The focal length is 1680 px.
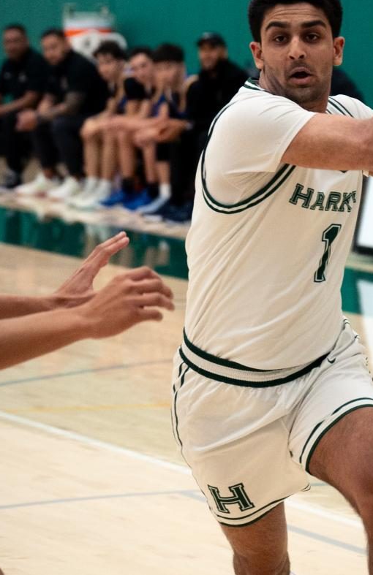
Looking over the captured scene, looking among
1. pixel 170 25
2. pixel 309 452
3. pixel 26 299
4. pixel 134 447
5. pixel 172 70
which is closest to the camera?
pixel 26 299

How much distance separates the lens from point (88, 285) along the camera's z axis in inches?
126

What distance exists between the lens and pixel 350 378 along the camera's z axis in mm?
4123

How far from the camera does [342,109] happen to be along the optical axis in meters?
4.36

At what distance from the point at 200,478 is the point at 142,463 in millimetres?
2716

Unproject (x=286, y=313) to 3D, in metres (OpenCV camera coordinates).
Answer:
(0.25, 0.06, 4.12)

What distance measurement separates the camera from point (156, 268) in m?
11.9

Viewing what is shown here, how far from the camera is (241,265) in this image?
13.5 ft

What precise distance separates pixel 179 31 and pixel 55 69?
1.53 meters

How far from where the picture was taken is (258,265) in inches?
162

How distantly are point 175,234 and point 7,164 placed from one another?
169 inches

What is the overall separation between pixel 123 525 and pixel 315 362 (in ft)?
6.62

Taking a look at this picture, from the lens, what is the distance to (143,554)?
18.5 feet

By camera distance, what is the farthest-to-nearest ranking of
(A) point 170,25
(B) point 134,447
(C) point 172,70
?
(A) point 170,25 > (C) point 172,70 > (B) point 134,447

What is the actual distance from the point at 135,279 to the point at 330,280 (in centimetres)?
133

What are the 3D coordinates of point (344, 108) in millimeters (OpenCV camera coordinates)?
(413, -470, 4378)

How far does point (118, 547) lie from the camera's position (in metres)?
5.72

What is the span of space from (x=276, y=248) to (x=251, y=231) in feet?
0.25

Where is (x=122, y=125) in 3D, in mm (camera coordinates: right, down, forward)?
(-588, -1494, 15438)

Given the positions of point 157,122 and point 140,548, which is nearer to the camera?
point 140,548

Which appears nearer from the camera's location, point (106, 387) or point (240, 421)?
point (240, 421)

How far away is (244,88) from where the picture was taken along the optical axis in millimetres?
4180
